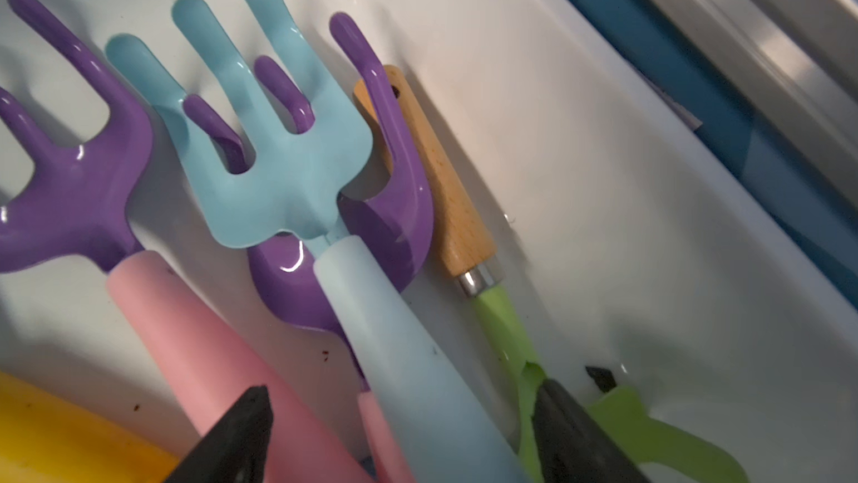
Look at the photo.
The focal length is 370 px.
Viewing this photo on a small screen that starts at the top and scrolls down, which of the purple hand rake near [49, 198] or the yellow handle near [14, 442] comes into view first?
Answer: the purple hand rake
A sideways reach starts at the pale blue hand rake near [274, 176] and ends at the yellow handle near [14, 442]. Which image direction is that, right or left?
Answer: left
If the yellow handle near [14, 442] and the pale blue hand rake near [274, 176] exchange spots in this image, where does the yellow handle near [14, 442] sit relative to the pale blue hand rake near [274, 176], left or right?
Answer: right
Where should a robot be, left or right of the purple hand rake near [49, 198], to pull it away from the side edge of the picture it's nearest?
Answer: right
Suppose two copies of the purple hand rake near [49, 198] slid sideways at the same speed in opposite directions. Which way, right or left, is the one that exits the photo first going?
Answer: left
